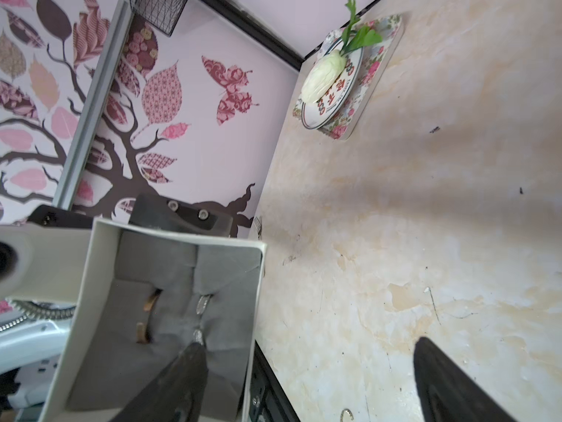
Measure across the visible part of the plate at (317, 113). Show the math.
Physical size: about 16.9 cm
Edges: (303, 124), (360, 64)
Size in the image = sqrt((360 - 303)^2 + (124 - 64)^2) = 83 px
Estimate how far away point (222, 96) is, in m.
0.728
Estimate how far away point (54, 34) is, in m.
0.543
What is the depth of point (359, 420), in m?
0.285
